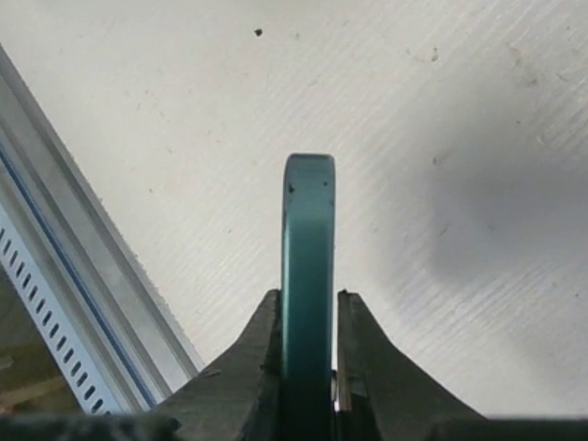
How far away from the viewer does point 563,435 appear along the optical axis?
0.108 ft

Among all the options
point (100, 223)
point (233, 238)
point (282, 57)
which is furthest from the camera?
point (100, 223)

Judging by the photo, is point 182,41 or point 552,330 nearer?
point 552,330

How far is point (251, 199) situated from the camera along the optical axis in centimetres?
33.4

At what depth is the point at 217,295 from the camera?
35.7 centimetres

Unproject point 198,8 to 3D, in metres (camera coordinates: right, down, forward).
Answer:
(-0.050, -0.113, 0.340)

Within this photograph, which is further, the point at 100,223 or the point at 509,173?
the point at 100,223

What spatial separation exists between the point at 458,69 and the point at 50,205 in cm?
30.6

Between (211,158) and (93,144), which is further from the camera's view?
(93,144)

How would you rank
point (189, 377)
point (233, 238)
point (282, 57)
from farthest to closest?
point (189, 377) → point (233, 238) → point (282, 57)

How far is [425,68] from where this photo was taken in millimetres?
268

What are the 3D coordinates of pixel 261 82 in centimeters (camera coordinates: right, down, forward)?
(-1.6, -6.9, 32.0)

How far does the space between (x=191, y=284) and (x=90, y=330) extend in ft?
0.355

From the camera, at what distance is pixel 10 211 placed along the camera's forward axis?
47.4 cm

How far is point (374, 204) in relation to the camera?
0.952ft

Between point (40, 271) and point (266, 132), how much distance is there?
0.231 meters

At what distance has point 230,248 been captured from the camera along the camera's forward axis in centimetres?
34.6

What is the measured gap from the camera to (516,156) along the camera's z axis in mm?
249

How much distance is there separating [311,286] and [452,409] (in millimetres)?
27

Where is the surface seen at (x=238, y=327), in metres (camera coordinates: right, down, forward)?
(-0.030, 0.059, 0.351)

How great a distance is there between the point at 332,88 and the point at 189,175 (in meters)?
0.104

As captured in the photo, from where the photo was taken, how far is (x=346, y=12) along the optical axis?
287mm

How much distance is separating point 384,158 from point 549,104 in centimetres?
7.5
